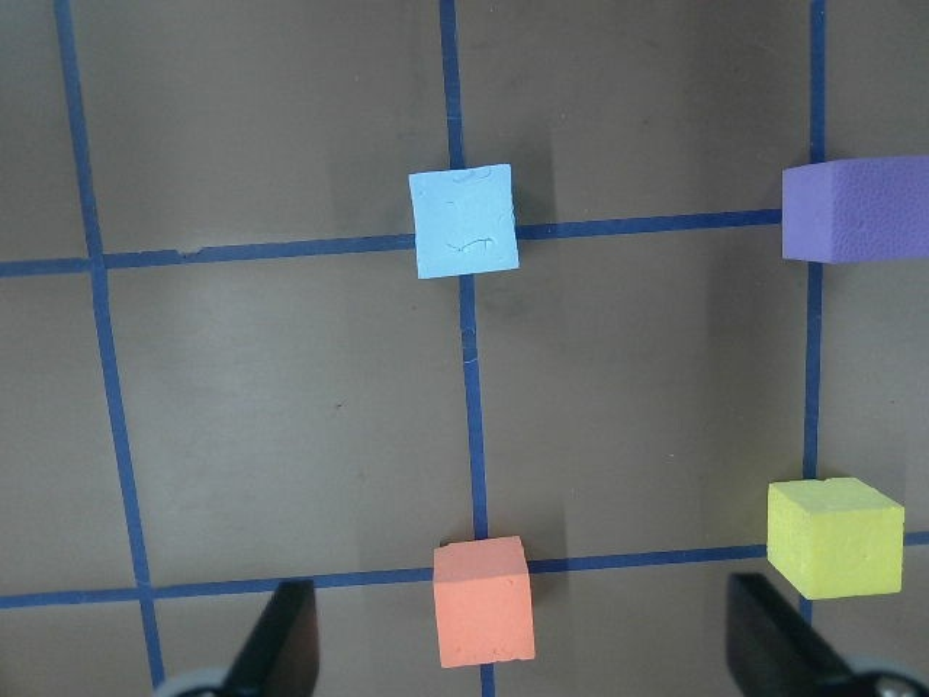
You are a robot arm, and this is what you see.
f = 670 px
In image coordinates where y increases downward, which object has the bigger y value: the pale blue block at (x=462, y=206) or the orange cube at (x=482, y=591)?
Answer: the orange cube
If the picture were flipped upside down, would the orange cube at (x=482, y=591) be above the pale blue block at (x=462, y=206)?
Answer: yes
